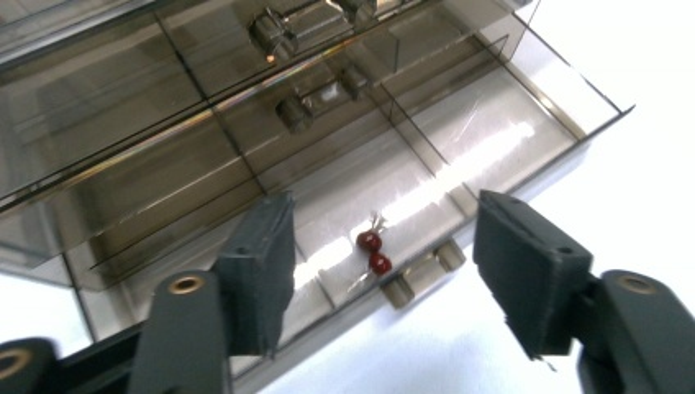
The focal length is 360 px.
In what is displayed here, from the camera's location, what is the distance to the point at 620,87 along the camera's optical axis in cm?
19.1

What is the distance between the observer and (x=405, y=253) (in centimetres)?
15.7

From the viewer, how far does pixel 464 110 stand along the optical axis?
185mm

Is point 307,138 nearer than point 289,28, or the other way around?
point 289,28

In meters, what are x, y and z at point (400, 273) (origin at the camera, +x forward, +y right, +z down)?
(0.131, 0.019, 0.028)

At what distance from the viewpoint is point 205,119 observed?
4.32 inches

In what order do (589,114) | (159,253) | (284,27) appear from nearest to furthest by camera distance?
(284,27) → (159,253) → (589,114)

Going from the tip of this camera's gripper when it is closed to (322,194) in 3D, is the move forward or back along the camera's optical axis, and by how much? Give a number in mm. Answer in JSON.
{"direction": "forward", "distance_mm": 55}

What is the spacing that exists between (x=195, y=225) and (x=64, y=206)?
59mm

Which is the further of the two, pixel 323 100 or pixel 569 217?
pixel 569 217

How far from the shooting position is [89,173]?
0.333ft

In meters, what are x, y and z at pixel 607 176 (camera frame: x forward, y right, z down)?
(0.170, 0.125, -0.010)

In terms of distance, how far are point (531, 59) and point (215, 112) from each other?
0.176 meters

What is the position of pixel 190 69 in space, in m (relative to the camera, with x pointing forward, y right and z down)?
(0.094, -0.042, -0.034)

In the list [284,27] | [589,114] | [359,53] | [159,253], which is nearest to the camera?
[284,27]

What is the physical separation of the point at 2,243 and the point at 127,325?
0.058 meters

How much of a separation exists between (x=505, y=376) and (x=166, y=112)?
0.497 ft

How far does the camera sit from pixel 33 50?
7.1 centimetres

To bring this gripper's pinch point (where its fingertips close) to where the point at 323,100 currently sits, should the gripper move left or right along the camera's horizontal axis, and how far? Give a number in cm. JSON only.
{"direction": "left", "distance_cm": 1.8}

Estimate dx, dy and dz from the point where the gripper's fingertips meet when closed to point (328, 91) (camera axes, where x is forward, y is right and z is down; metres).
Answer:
(0.012, -0.016, -0.045)

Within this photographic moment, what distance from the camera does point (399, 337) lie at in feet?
0.474

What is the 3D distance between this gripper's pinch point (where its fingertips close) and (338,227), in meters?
0.051

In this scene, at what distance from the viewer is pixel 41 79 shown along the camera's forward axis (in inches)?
3.00

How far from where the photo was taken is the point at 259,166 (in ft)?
0.531

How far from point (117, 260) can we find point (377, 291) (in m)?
0.111

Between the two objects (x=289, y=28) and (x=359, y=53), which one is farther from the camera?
(x=359, y=53)

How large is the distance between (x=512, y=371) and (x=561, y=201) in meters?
0.080
